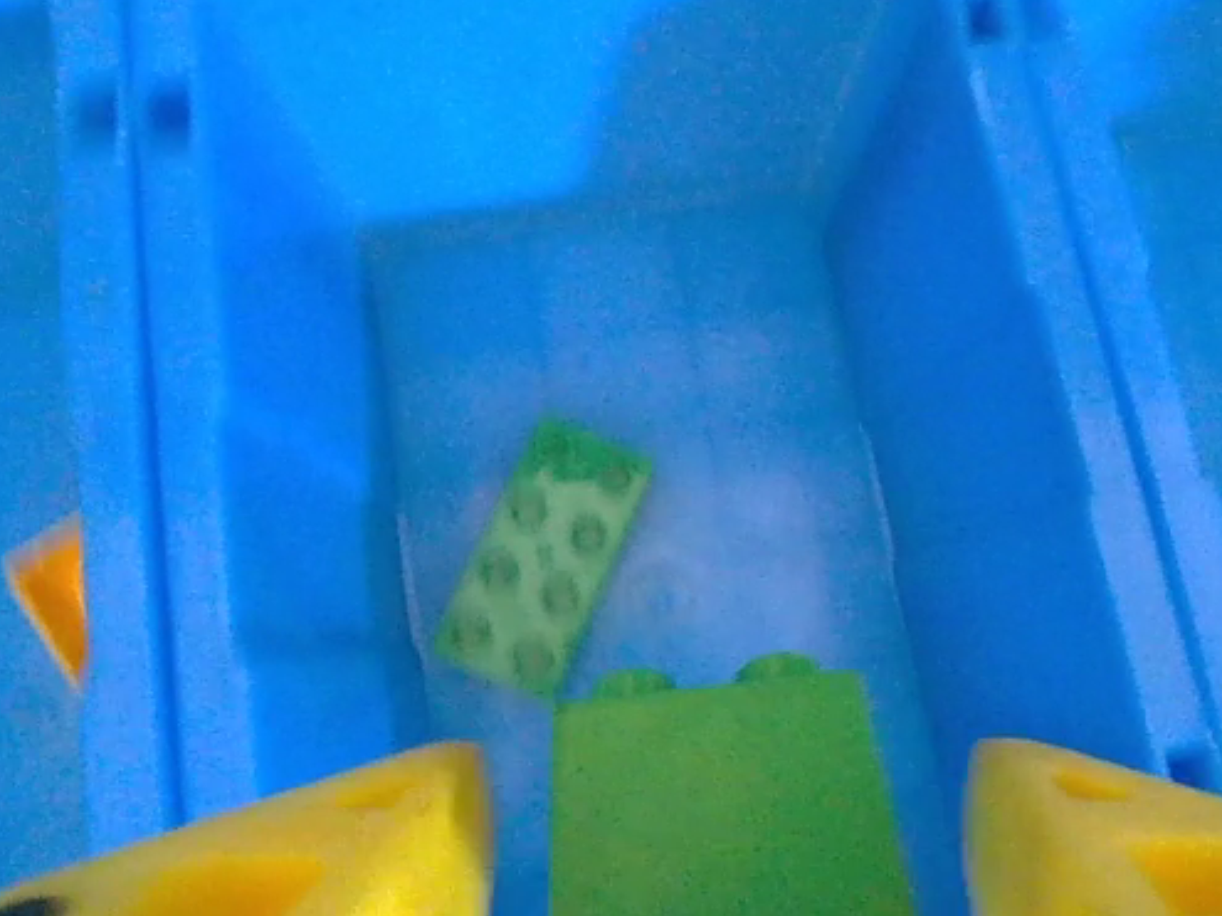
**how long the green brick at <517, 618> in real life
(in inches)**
about 2.5 in

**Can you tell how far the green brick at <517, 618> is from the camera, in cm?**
about 23.5 cm

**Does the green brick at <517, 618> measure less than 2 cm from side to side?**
nope

